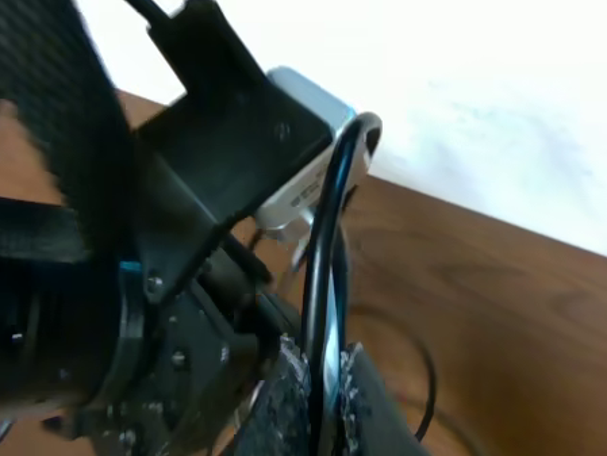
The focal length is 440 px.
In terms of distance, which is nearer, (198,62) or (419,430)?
(198,62)

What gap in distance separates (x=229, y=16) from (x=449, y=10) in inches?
9.60

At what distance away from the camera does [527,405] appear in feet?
1.394

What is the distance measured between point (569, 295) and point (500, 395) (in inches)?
6.24

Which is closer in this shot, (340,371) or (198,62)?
(340,371)

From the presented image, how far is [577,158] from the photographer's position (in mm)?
451

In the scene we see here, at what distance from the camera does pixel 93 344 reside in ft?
0.398

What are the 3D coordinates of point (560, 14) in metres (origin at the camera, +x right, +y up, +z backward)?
(0.216, 0.180, -0.361)

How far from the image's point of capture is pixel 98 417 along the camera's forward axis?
0.480 feet

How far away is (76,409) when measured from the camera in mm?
132

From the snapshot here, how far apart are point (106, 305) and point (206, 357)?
0.032m

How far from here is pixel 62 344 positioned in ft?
0.375

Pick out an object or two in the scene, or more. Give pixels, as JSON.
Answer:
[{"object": "black cable", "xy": [318, 263]}]

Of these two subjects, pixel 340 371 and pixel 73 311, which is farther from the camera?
pixel 73 311

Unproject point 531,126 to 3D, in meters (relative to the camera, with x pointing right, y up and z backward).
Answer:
(0.237, 0.105, -0.445)

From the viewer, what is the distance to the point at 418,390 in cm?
43.1

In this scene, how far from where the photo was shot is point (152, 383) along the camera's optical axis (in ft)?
0.442

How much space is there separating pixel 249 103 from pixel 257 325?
0.072 meters
